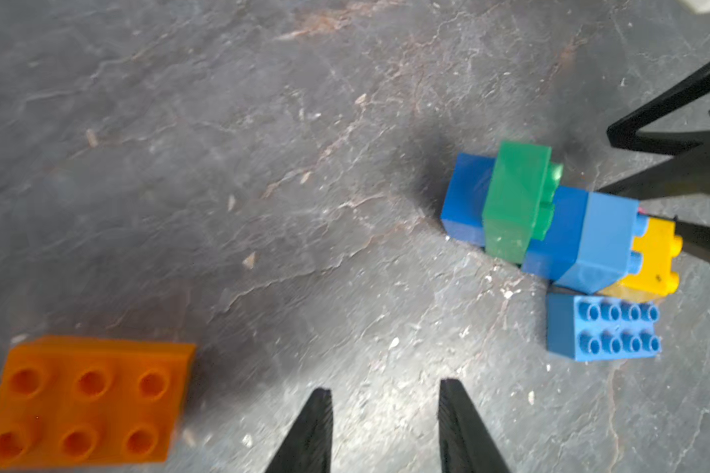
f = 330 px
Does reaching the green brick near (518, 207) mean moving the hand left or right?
Hmm, right.
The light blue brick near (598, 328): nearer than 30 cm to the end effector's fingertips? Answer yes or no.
yes
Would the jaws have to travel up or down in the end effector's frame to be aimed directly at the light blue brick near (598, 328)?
The gripper should go down.
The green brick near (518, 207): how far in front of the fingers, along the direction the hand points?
Still 0.057 m.
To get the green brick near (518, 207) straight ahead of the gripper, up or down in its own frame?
The gripper should go up.
